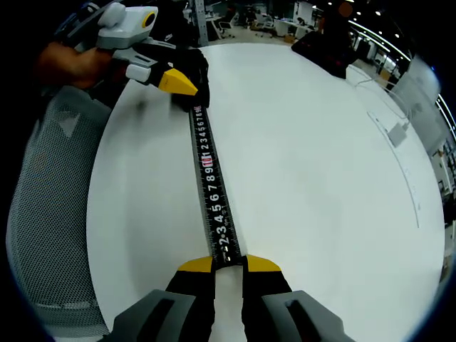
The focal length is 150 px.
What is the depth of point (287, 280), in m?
0.115
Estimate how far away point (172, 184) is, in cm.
15.9
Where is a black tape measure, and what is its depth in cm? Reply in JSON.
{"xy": [219, 224], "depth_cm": 11.8}
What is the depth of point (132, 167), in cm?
17.1
